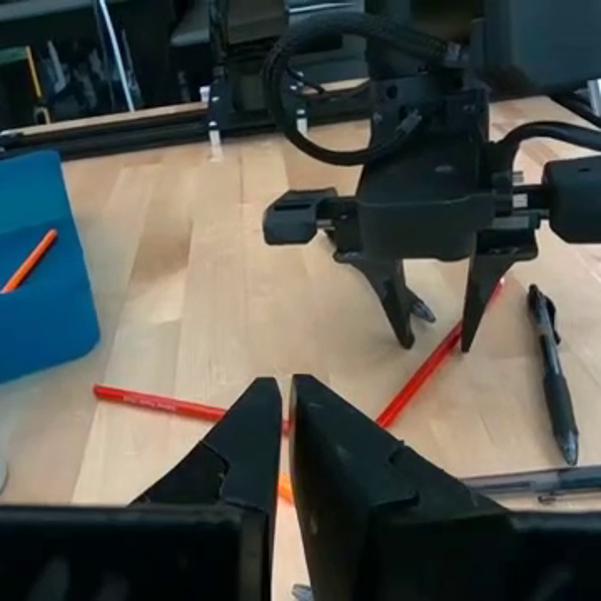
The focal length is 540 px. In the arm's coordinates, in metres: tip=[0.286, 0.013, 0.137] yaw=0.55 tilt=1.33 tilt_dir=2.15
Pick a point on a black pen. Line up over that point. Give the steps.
Black pen: pixel (540, 306)
Going straight down, the gripper lands: below the image
Error right in the image ≈ 0.162 m
Error up in the image ≈ 0.197 m
Image right, in the arm's axes = (cos(yaw), sin(yaw)) = (cos(0.55), sin(0.55)) = (0.853, 0.523)
Image up, in the arm's axes = (-sin(yaw), cos(yaw)) = (-0.523, 0.853)
Move = error right · image right + error up · image up = 0.162 · (0.853, 0.523) + 0.197 · (-0.523, 0.853) = (0.035, 0.253) m
Target = tip + move = (0.286, 0.013) + (0.035, 0.253) = (0.321, 0.266) m
Length of the move = √(0.035² + 0.253²) = 0.255 m
Lined up to begin with (within 0.02 m)? 0.255 ≥ 0.02, so no
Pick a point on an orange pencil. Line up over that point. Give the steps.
Orange pencil: pixel (39, 251)
Going straight down, the gripper lands: below the image
Error right in the image ≈ -0.203 m
Error up in the image ≈ 0.343 m
Image right, in the arm's axes = (cos(yaw), sin(yaw)) = (cos(0.55), sin(0.55)) = (0.853, 0.523)
Image up, in the arm's axes = (-sin(yaw), cos(yaw)) = (-0.523, 0.853)
Move = error right · image right + error up · image up = -0.203 · (0.853, 0.523) + 0.343 · (-0.523, 0.853) = (-0.353, 0.186) m
Target = tip + move = (0.286, 0.013) + (-0.353, 0.186) = (-0.067, 0.199) m
Length of the move = √((-0.353)² + 0.186²) = 0.399 m
Lined up to begin with (within 0.02 m)? 0.399 ≥ 0.02, so no
